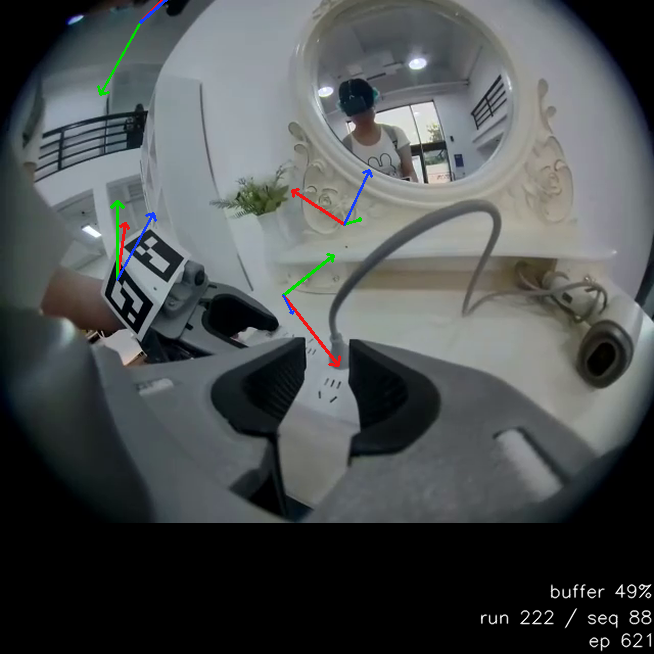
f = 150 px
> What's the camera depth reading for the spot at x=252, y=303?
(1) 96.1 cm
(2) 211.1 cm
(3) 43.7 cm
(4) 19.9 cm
4
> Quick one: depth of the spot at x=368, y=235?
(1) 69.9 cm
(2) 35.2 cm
2
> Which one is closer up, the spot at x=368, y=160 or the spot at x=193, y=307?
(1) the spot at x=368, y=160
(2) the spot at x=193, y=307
2
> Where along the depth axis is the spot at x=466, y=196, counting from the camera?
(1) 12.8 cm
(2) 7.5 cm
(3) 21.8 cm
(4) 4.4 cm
3
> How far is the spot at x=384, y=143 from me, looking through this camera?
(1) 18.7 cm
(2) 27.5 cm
2
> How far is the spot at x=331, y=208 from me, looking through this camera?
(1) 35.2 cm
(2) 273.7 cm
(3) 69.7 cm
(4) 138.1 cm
1
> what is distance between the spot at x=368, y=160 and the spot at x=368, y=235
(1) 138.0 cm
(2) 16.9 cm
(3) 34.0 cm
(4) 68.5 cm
2
